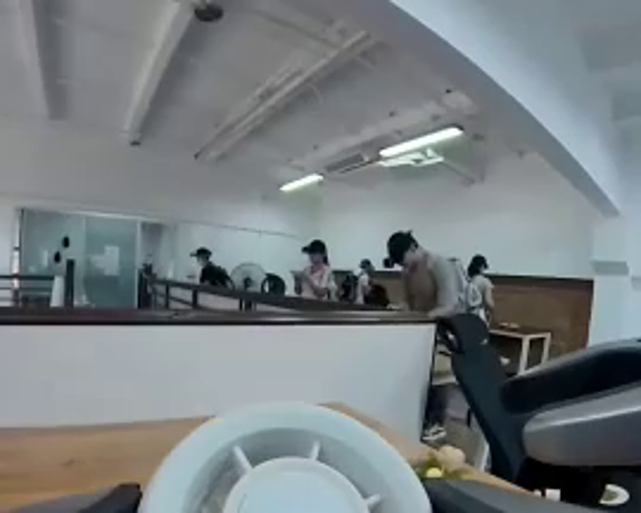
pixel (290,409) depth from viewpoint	0.09 m.
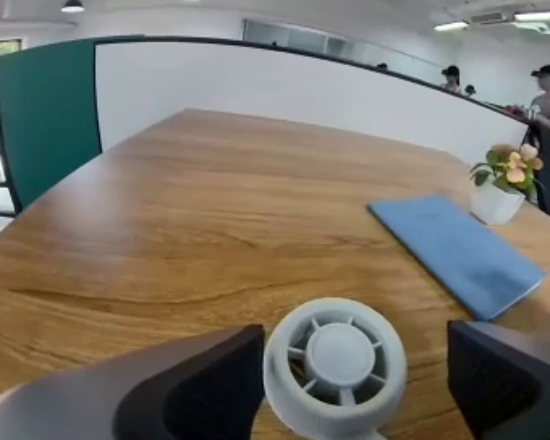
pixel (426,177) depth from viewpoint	0.48 m.
